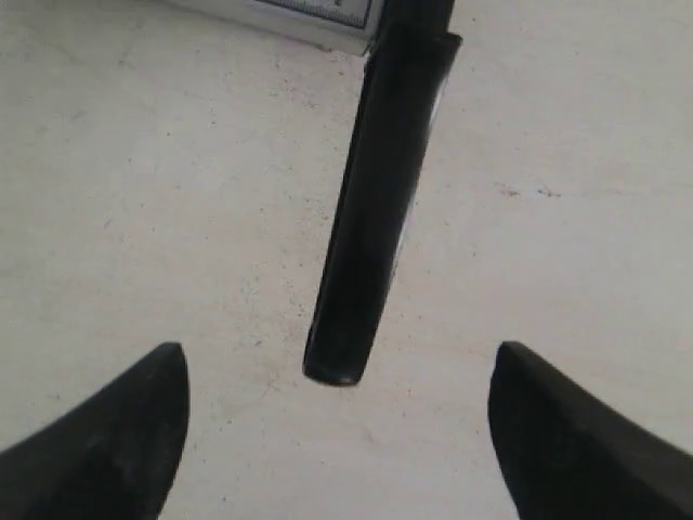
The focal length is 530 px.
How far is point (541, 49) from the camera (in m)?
0.209
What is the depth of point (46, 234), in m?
0.210
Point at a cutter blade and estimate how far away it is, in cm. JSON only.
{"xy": [380, 194], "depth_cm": 9.5}
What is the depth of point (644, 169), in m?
0.218
